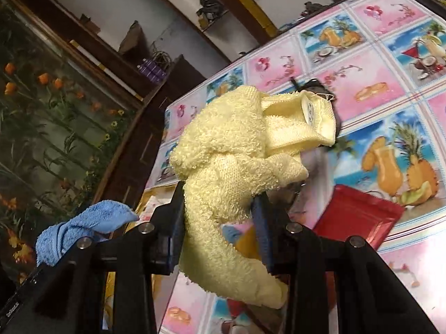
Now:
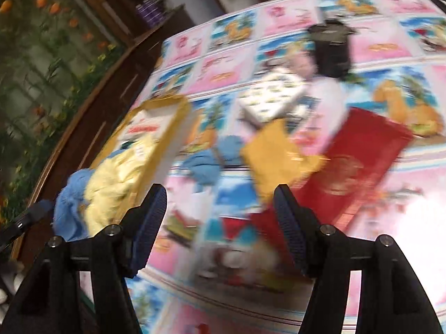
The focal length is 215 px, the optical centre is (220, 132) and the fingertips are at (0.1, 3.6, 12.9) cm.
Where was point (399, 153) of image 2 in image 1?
[386, 234]
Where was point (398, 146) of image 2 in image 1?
[384, 229]
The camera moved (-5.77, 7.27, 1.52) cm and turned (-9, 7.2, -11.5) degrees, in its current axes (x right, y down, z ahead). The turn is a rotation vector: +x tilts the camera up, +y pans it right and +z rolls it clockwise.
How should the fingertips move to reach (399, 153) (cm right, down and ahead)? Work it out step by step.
Match in image 1: (386, 234)
Lens distortion: too large to triangulate
Depth ≈ 13.4 cm
Right of the camera ≈ 15.3 cm
Down from the camera ≈ 1.8 cm
From the fingertips = (right, down, depth) − fingertips = (15.3, 1.8, 13.4) − (0.1, 3.6, 12.9) = (15.2, -1.8, 0.5) cm
Is that point where the fingertips would close? no
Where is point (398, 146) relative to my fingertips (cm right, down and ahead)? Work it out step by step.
Match in image 1: (384, 229)
Lens distortion: too large to triangulate
Depth ≈ 13.8 cm
Right of the camera ≈ 15.5 cm
Down from the camera ≈ 1.2 cm
From the fingertips = (right, down, depth) − fingertips = (15.5, 1.2, 13.8) − (0.1, 3.6, 12.9) = (15.4, -2.4, 0.9) cm
Is that point where the fingertips would close? no
